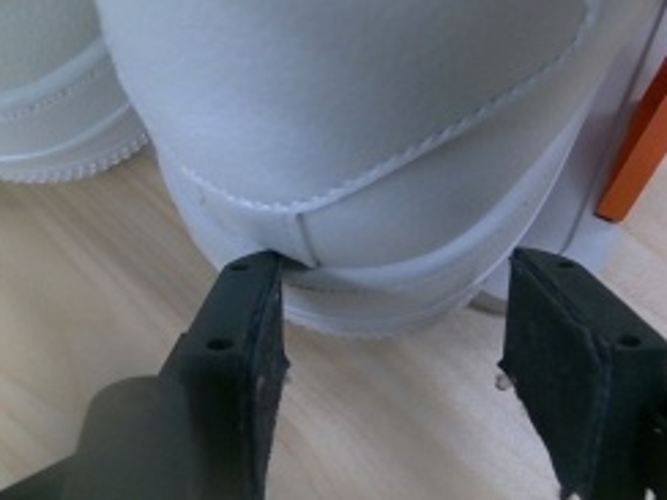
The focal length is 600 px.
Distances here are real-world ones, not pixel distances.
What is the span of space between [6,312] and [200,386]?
0.121 m

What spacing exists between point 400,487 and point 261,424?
0.079 m

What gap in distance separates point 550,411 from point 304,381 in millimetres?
78

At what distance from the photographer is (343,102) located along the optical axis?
8.2cm

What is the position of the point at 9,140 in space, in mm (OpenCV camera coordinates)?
(-80, -27, 149)

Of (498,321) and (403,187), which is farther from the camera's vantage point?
(498,321)

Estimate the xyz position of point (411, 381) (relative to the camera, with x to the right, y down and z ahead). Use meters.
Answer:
(0.020, 0.033, 0.149)

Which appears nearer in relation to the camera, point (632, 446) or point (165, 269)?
point (632, 446)

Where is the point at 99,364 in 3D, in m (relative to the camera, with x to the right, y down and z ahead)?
(-0.062, 0.031, 0.159)

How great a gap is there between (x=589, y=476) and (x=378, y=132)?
2.11 inches

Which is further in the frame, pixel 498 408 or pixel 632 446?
pixel 498 408

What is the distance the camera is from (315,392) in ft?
0.493

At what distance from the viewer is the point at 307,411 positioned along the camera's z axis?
149 mm

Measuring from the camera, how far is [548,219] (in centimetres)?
16.0

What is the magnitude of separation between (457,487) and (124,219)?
0.379 ft

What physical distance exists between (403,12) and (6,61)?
0.329 ft

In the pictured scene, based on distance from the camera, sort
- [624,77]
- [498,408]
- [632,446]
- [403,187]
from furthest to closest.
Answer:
[624,77]
[498,408]
[403,187]
[632,446]

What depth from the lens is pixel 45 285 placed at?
16.8 cm

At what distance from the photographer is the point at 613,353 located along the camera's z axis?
69 mm

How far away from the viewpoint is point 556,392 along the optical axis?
82 millimetres

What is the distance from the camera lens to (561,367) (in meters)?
0.080

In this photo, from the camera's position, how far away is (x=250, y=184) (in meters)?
0.102

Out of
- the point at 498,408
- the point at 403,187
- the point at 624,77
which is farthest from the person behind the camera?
the point at 624,77
